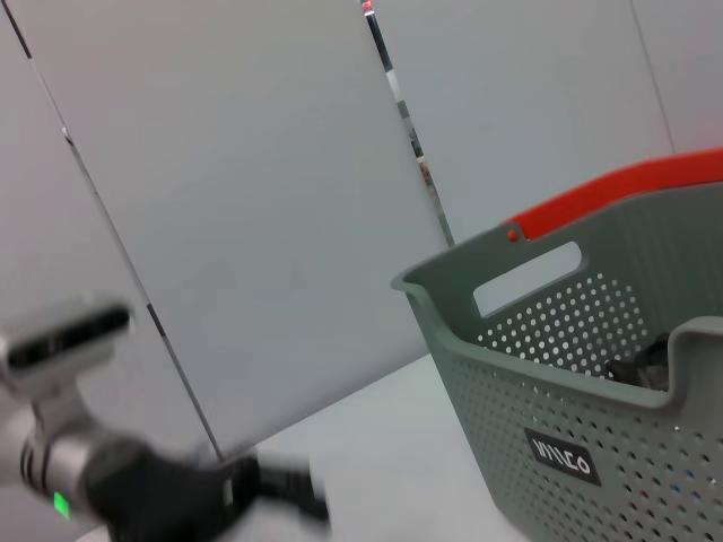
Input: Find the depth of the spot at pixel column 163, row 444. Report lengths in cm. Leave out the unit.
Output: 85.1
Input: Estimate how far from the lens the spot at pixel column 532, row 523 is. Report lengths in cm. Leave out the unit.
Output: 43.7
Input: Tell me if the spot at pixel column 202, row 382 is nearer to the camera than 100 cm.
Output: yep
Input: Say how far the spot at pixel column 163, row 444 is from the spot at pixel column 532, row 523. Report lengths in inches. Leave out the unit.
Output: 21.6
